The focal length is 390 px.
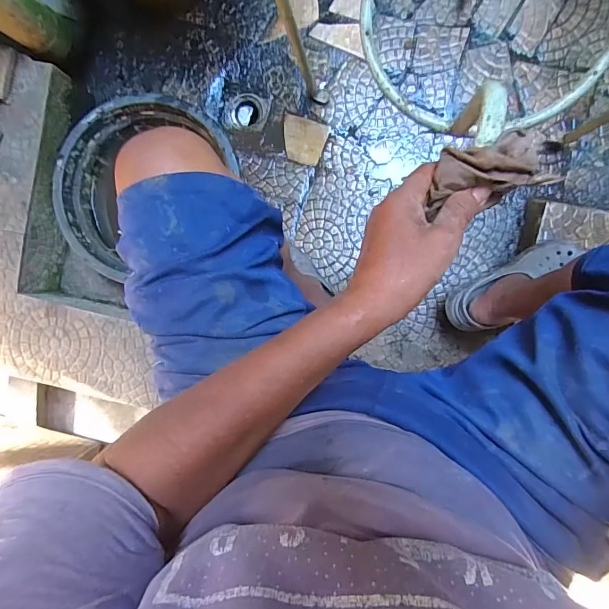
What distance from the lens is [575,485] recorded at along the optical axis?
31.8 cm

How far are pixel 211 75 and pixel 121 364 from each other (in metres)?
0.667

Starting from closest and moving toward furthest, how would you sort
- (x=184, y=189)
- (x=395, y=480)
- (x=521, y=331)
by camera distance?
1. (x=395, y=480)
2. (x=184, y=189)
3. (x=521, y=331)

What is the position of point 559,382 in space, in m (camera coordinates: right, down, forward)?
(0.229, 0.070, 0.351)

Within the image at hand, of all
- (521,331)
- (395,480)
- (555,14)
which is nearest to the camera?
(395,480)

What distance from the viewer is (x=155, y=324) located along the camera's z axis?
0.385 metres

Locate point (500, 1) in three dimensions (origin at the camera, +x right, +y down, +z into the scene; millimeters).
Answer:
(410, -633, 818)

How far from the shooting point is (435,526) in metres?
0.247

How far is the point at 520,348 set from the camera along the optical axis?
403 mm

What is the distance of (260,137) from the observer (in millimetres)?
899

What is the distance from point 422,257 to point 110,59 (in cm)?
95.5

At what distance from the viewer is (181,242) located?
389mm

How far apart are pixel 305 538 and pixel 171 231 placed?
0.302m

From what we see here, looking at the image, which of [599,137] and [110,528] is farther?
[599,137]

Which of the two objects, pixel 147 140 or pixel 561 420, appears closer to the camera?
pixel 561 420

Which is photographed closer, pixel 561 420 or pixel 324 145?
pixel 561 420

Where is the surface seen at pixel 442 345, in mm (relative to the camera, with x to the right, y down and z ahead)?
(302, 89, 856)

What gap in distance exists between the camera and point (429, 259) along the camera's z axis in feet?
0.919

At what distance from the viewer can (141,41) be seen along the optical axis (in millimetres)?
890

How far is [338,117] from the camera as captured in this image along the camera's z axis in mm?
873

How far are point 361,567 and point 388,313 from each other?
158 millimetres

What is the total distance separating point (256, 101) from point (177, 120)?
0.212 meters

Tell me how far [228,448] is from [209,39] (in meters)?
0.937
